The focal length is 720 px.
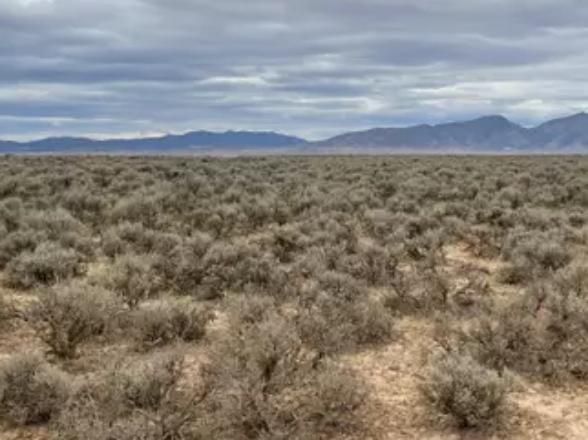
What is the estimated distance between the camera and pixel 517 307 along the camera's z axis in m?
9.49

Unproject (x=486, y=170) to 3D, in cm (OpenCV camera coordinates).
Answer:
(1060, -268, 3871)

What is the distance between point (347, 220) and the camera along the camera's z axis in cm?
1779

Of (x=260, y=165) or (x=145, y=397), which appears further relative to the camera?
(x=260, y=165)

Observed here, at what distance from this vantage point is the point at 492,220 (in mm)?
18517

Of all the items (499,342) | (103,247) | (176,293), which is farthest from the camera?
(103,247)

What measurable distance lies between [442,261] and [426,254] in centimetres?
38

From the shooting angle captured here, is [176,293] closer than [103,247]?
Yes

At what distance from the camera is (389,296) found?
35.6 ft

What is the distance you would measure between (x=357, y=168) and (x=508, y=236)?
27.8m

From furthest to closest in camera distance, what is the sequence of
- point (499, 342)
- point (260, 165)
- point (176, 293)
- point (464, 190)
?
point (260, 165) → point (464, 190) → point (176, 293) → point (499, 342)

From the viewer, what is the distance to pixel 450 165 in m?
47.3

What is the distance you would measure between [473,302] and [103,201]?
14313mm

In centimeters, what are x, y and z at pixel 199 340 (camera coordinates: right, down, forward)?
(-114, 149, 935)

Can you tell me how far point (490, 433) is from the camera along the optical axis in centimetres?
660

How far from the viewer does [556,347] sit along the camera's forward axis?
8.33 m

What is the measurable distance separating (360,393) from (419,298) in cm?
365

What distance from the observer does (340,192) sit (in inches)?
980

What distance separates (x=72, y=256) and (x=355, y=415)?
7.57 m

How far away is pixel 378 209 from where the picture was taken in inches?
792

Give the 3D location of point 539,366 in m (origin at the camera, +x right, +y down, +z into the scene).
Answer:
(2.73, 1.63, 7.92)

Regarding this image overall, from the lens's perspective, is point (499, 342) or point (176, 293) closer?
point (499, 342)

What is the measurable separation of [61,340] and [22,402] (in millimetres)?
1365
